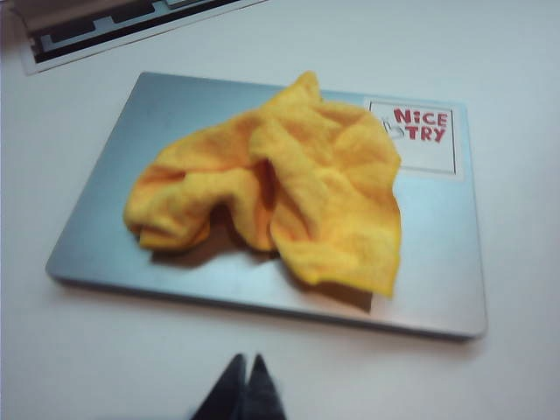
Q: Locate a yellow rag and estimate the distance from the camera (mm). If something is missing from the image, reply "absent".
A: (x=276, y=187), 291 mm
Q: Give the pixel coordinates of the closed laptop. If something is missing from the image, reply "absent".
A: (x=437, y=254)
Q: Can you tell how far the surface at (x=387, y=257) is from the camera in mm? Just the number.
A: 266
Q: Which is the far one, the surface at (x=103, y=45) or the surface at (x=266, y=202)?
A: surface at (x=103, y=45)
